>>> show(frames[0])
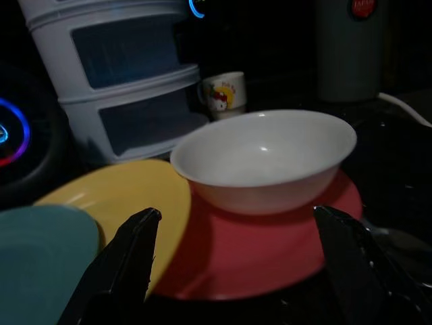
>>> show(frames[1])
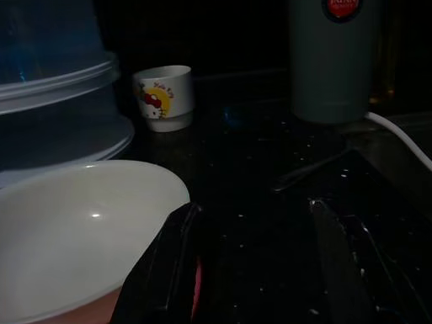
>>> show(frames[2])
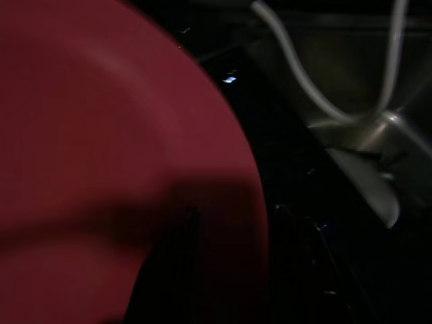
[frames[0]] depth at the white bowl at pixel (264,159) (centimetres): 29.9
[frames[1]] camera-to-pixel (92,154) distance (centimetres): 41.9
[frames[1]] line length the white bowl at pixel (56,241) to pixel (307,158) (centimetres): 26.0
